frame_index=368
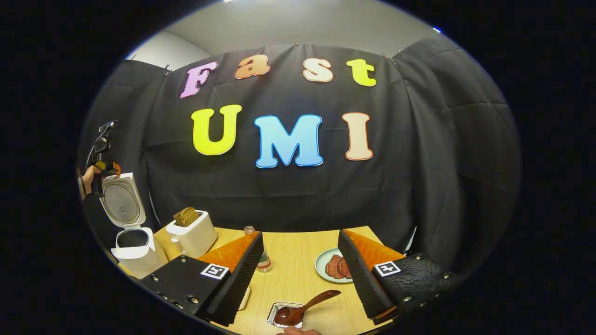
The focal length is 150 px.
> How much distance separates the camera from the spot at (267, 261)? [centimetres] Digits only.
37.7
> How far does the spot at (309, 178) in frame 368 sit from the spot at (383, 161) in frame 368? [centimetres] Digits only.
43.4
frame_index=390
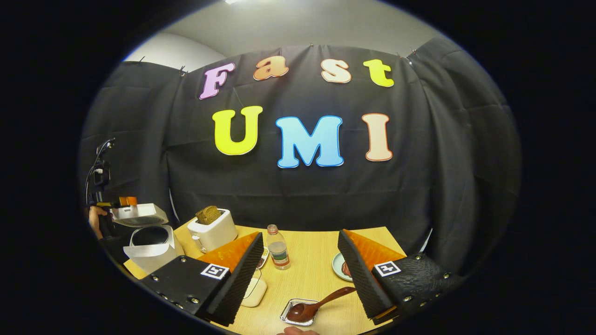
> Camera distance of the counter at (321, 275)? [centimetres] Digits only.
36.7
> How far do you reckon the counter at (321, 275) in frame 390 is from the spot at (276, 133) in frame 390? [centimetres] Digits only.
72.9
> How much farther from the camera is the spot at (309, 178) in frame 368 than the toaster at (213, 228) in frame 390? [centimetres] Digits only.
27.6
